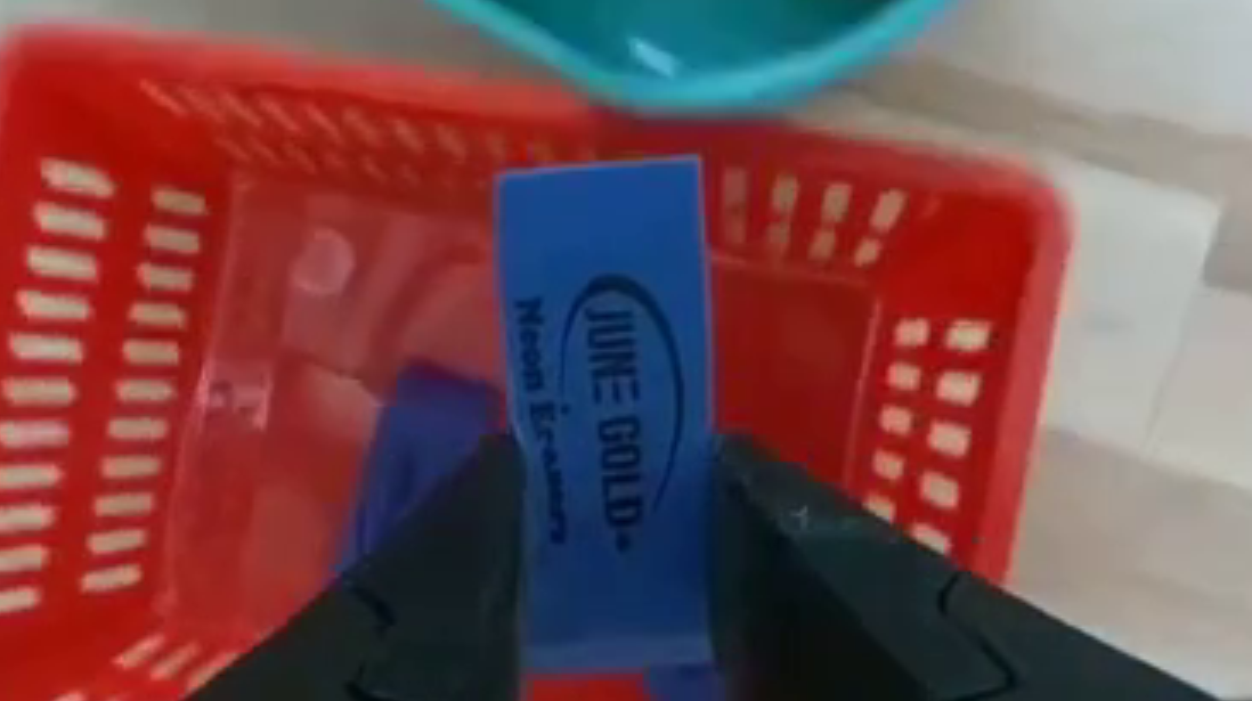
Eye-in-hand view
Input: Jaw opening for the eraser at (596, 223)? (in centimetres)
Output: 1.8 cm
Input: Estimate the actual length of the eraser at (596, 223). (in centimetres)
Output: 4.7 cm
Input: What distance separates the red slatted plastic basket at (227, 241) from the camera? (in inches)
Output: 8.5 in
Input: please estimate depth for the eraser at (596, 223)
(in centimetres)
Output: 10.4 cm
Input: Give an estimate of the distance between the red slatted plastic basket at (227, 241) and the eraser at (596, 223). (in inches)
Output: 5.1 in
